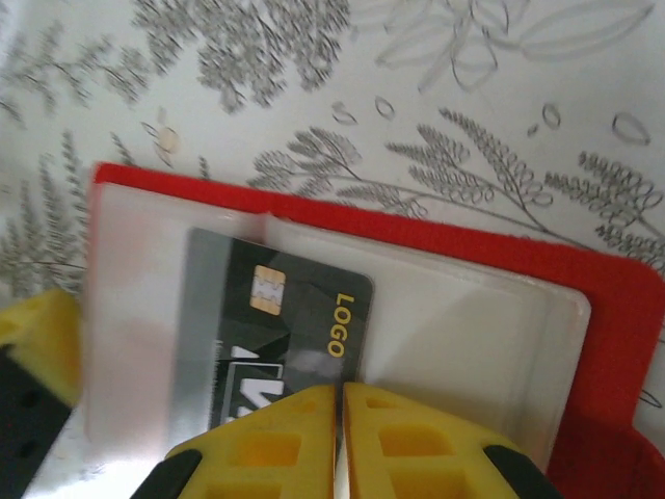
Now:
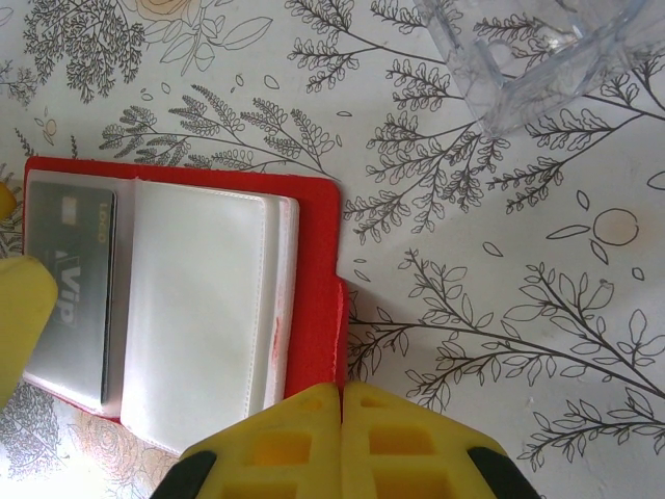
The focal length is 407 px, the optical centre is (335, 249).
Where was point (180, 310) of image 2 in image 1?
hidden
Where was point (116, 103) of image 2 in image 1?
[284, 119]
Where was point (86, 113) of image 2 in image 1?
[229, 128]
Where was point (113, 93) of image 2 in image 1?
[280, 102]
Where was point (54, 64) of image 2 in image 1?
[178, 47]
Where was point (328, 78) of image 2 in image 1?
out of view
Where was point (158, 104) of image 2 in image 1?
[366, 132]
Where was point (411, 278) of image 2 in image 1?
out of view
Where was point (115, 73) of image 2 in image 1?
[286, 71]
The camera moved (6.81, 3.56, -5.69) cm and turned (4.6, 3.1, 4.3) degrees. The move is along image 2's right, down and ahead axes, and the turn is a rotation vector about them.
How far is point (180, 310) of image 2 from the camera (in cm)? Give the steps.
In image 1: hidden, so can't triangulate
Estimated depth ≈ 14.2 cm
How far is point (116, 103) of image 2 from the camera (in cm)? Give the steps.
In image 1: (284, 119)
Lens distortion: small
With the camera's turn undone = (284, 119) rotated by (-4.6, -3.1, -4.3) degrees = (255, 158)
Shift in x = 255 - 116 = 139 px
Pixels from centre = 255 - 335 = -80 px
Depth = (focal length × move right - pixels from centre × move ahead) / shift = (407 × 6.81 - (-80) × (-5.69)) / 139 = (2771.67 - 455.2) / 139 = 2316.47 / 139 = 16.7 cm
